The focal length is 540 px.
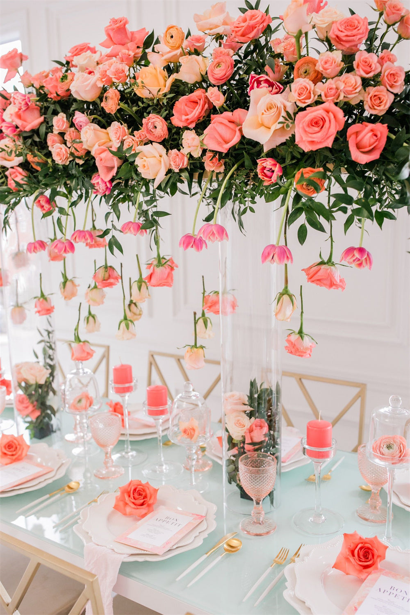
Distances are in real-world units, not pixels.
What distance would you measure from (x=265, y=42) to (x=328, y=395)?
75.2 inches

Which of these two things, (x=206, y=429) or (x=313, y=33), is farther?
(x=313, y=33)

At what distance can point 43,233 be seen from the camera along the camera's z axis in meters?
1.84

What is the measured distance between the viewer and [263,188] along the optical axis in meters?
1.21

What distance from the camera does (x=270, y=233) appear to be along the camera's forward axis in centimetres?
126

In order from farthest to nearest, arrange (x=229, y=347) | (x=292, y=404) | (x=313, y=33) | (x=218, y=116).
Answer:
(x=292, y=404) > (x=313, y=33) > (x=229, y=347) > (x=218, y=116)

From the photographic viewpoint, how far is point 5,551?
1.69 metres

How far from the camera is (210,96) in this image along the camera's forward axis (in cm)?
115

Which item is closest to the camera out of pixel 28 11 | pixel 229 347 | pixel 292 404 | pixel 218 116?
pixel 218 116

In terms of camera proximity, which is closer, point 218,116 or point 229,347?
point 218,116

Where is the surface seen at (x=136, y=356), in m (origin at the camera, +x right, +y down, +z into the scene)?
(-0.44, 0.31, 3.42)

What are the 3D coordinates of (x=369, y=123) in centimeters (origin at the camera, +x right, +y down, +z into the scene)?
(32, -36, 106)

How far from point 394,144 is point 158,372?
1782mm

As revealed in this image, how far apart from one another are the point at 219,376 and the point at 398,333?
2.76 ft

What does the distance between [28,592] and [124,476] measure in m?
0.40

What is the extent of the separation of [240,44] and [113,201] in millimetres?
524

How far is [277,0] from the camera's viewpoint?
2453mm

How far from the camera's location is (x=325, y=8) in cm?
105

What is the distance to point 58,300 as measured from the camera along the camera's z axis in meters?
3.82

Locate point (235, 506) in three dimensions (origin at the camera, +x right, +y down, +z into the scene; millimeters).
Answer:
(78, 510, 1375)

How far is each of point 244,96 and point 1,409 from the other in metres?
1.39

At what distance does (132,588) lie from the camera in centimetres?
113

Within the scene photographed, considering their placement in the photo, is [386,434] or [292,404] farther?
[292,404]
